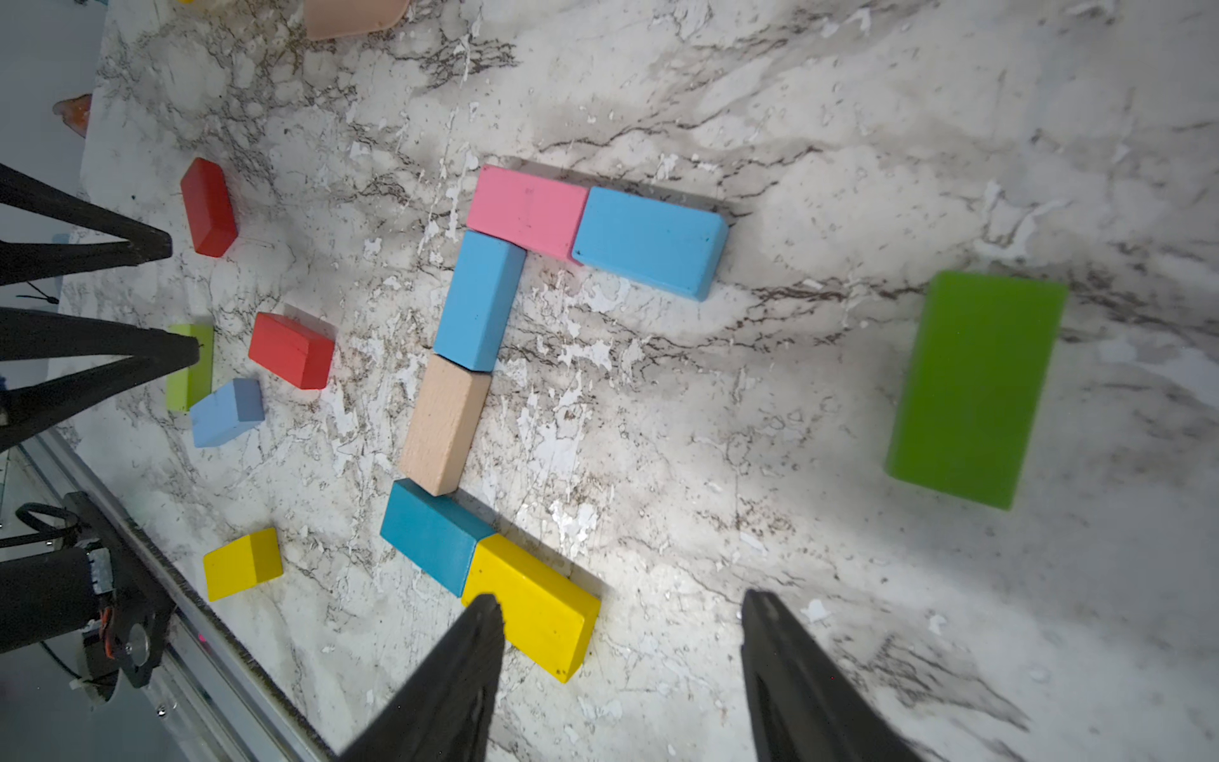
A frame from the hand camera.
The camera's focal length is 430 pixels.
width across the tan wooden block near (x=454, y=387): 3 centimetres
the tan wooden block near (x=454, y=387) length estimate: 6 centimetres
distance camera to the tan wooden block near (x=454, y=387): 20 centimetres
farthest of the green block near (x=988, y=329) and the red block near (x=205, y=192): the red block
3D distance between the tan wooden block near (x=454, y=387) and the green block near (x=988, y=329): 20 centimetres
